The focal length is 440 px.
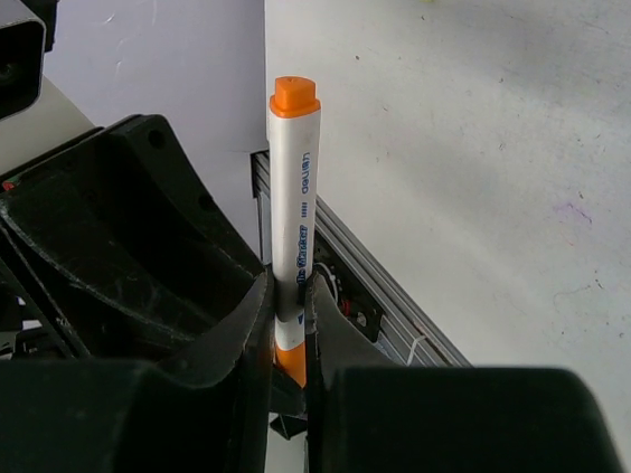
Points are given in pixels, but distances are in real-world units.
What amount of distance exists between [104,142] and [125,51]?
1.762 ft

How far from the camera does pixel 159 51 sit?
638mm

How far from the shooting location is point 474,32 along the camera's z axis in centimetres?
31.2

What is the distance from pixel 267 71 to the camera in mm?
675

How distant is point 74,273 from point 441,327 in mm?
368

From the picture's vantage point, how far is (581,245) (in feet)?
0.92

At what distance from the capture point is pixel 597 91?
24.6cm

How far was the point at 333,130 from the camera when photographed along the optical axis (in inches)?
21.01

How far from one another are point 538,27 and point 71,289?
0.29 metres

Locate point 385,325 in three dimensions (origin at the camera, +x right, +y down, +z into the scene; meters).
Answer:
(0.087, 0.111, 0.547)

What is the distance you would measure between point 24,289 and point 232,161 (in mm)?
668

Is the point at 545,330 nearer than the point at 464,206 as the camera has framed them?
Yes

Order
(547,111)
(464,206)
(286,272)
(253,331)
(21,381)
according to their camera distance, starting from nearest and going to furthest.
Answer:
(21,381) → (253,331) → (286,272) → (547,111) → (464,206)

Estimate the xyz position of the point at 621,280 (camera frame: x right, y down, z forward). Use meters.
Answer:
(0.184, 0.026, 0.262)

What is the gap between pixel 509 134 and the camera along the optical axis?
307 millimetres

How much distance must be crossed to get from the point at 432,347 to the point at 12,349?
1.232 feet

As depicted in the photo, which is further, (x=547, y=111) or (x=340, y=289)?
(x=340, y=289)

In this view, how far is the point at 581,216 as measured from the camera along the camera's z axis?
0.28 meters

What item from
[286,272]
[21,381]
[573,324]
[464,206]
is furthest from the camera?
[464,206]

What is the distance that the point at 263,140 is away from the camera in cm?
81.0

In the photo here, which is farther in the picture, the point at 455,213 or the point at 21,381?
the point at 455,213

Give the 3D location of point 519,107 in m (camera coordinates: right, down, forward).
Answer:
(0.138, -0.087, 0.295)

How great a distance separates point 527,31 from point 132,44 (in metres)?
0.54
